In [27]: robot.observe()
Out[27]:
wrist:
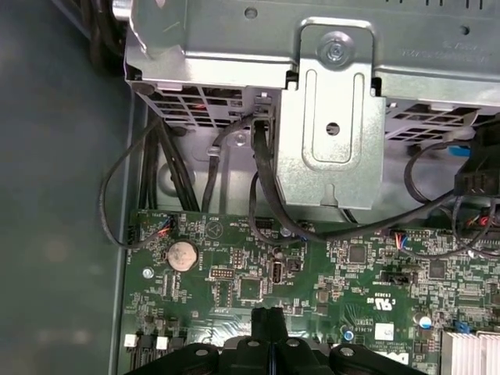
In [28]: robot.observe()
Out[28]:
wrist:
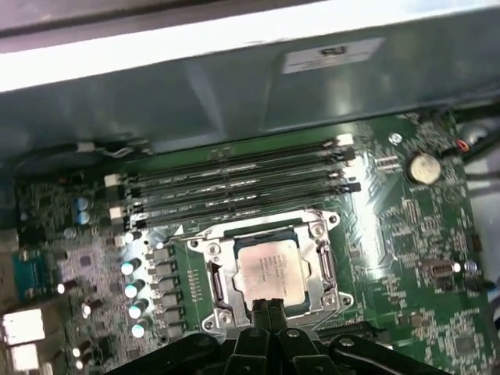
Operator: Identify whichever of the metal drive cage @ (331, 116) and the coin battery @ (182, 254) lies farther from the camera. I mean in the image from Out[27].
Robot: coin battery
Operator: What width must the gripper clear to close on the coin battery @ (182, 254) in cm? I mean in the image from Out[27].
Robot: 2.3
